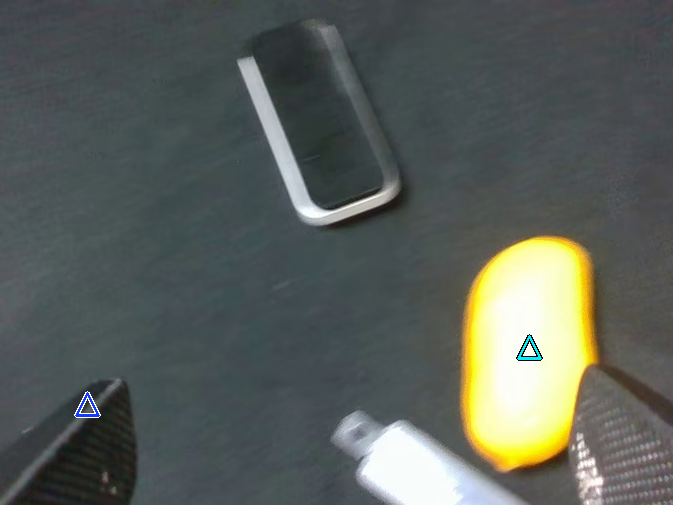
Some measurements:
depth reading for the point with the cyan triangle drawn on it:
31 centimeters
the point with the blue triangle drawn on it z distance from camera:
9 centimeters
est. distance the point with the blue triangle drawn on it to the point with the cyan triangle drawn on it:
26 centimeters
